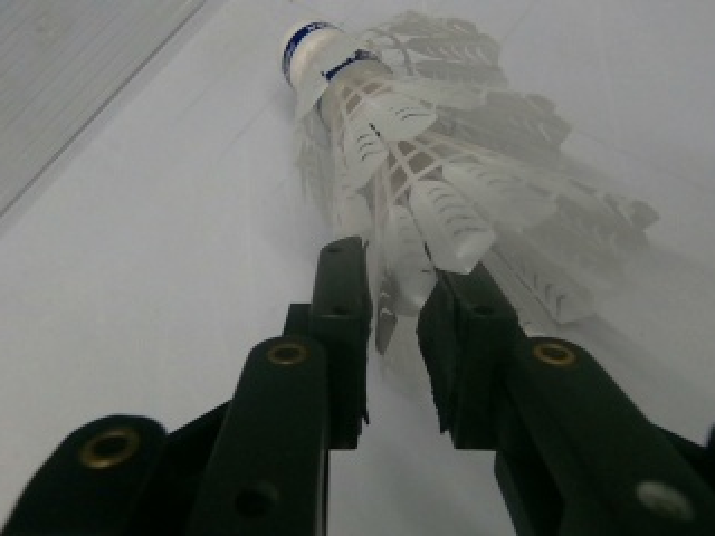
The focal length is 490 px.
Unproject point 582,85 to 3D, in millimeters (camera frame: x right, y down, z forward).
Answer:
(72, -58, 155)

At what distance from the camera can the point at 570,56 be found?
160 millimetres

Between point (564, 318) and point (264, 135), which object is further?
point (264, 135)

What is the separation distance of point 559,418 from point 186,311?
0.129 meters

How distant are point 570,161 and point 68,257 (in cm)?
17.9

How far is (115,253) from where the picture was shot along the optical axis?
0.177 metres

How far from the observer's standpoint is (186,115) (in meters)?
0.194

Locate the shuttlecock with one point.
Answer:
(407, 168)

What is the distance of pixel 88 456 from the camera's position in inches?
2.24

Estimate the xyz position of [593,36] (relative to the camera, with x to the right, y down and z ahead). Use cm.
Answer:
(7.8, -7.7, 16.1)

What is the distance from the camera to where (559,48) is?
0.533 feet

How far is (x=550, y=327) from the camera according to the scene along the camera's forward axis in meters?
0.118

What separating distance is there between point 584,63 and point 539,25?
23 mm

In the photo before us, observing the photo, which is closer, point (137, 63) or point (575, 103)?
point (575, 103)

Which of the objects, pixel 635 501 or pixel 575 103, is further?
pixel 575 103

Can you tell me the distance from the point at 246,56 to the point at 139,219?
0.261 feet

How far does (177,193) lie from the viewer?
0.180 m

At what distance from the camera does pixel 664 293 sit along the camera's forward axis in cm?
12.7
